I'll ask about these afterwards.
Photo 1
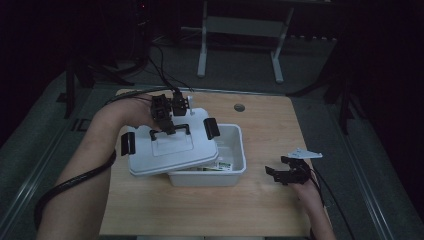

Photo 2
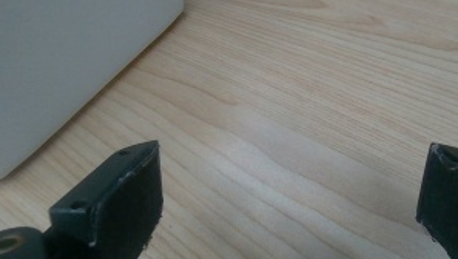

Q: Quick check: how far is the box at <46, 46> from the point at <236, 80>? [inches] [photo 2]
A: 3.6
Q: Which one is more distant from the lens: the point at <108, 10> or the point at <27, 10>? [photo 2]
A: point at <108, 10>
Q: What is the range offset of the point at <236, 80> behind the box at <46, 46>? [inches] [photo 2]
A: 1.2
